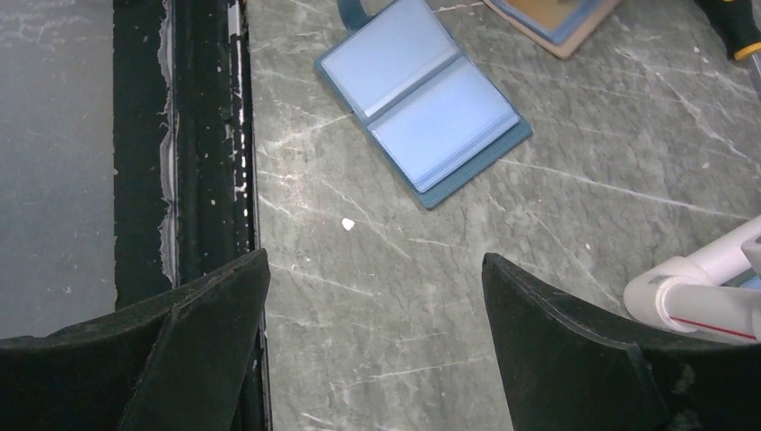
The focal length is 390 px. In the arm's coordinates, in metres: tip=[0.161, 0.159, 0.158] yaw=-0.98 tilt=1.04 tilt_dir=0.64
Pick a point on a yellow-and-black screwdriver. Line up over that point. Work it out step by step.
Yellow-and-black screwdriver: pixel (740, 39)
Where the gripper would land: (400, 270)
Gap right in the picture ~ 0.254 m
Gap up in the picture ~ 0.165 m
Picture right, in the arm's axes = (cos(yaw), sin(yaw)) = (cos(-0.98), sin(-0.98)) = (0.557, -0.830)
Picture up, in the arm's axes = (-sin(yaw), cos(yaw)) = (0.830, 0.557)
Move = gap right * picture right + gap up * picture up = 0.254 * (0.557, -0.830) + 0.165 * (0.830, 0.557) = (0.278, -0.119) m
New position = tip + move = (0.161, 0.159) + (0.278, -0.119) = (0.439, 0.040) m
Length of the move = sqrt(0.278**2 + (-0.119)**2) = 0.302 m
Lined up before moving (within 0.02 m)? 0.302 >= 0.02, so no
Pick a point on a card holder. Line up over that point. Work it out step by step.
Card holder: pixel (432, 109)
Where the gripper would land: (400, 270)
Gap right in the picture ~ 0.027 m
Gap up in the picture ~ 0.123 m
Picture right, in the arm's axes = (cos(yaw), sin(yaw)) = (cos(-0.98), sin(-0.98)) = (0.557, -0.830)
Picture up, in the arm's axes = (-sin(yaw), cos(yaw)) = (0.830, 0.557)
Move = gap right * picture right + gap up * picture up = 0.027 * (0.557, -0.830) + 0.123 * (0.830, 0.557) = (0.117, 0.046) m
New position = tip + move = (0.161, 0.159) + (0.117, 0.046) = (0.278, 0.205) m
Length of the move = sqrt(0.117**2 + 0.046**2) = 0.126 m
Lined up before moving (within 0.02 m)? 0.126 >= 0.02, so no
